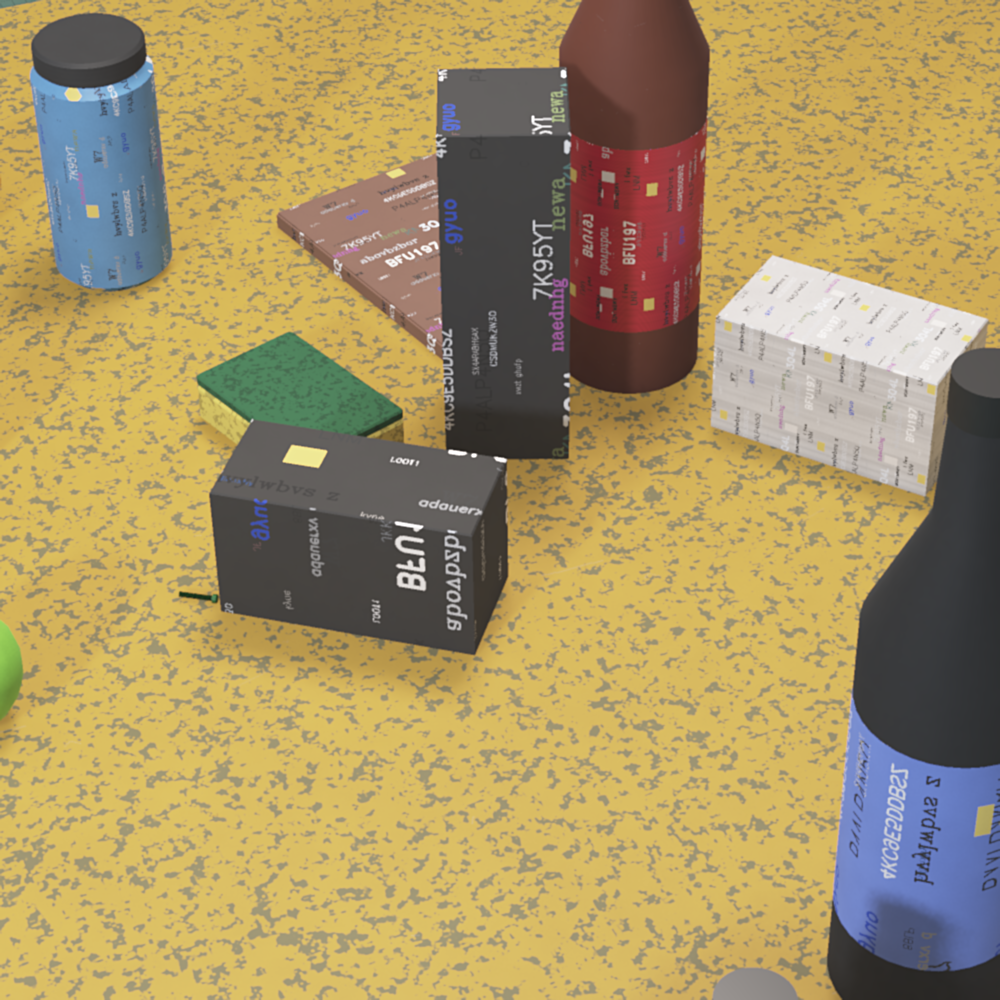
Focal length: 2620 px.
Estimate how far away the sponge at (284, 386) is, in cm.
138.6
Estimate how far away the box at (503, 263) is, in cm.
128.0
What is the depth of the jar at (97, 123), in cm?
145.1
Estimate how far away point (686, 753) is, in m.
1.19
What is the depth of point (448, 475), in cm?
123.0
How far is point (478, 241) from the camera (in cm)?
127.7
